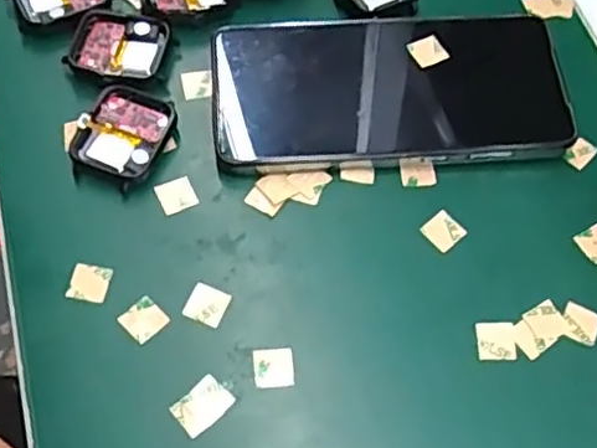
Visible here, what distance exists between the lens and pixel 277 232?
1.023 ft

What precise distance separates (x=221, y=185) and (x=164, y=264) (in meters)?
0.046

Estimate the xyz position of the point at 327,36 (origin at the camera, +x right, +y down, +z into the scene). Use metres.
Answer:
(0.014, -0.089, 0.341)

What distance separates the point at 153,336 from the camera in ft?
0.946

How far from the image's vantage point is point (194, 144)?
0.331 m

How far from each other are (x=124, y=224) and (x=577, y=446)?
0.674 feet

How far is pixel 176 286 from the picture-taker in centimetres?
29.6

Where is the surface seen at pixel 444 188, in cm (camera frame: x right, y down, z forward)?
(6.6, -1.6, 32.5)

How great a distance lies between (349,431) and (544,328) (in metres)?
0.093

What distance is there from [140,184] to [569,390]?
0.199 metres

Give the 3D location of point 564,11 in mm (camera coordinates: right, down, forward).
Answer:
(140, -112, 378)

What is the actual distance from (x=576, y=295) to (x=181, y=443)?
0.175 meters

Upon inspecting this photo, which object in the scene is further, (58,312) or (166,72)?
(166,72)

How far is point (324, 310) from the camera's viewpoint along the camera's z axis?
0.967 ft

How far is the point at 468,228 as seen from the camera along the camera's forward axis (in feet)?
1.036

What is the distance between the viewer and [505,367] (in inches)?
11.34

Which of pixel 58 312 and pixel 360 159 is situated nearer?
pixel 58 312

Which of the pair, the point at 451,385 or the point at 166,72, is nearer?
the point at 451,385

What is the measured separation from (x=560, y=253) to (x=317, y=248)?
0.353ft

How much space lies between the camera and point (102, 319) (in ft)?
0.956

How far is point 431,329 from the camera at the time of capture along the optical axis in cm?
29.4
